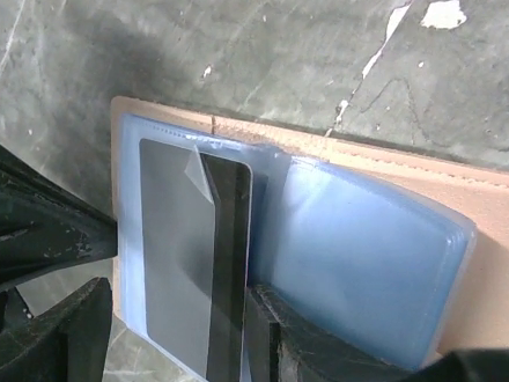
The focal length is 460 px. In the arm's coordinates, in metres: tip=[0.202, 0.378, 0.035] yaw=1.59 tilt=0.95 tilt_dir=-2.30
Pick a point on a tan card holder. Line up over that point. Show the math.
Tan card holder: at (506, 305)
Going straight down, the gripper lands at: (210, 275)
Offset right in the image: about 0.083 m
Offset up in the image: about 0.012 m (measured parallel to the ground, though from here the point appears below the landing spot)
Image right, in the arm's axes = (cos(yaw), sin(yaw)) = (cos(1.59), sin(1.59)) = (-0.019, 1.000)
Image up, in the arm's axes = (-sin(yaw), cos(yaw)) = (-1.000, -0.019)
Move = offset right * image right + offset up * image up = 0.083 * (-0.019, 1.000) + 0.012 * (-1.000, -0.019) = (-0.014, 0.083) m
Goal = tip + move = (0.202, 0.378) + (-0.014, 0.083) = (0.188, 0.461) m
Distance to move = sqrt((-0.014)^2 + 0.083^2) = 0.084 m
Lined up before moving (within 0.02 m)? 0.084 >= 0.02, so no
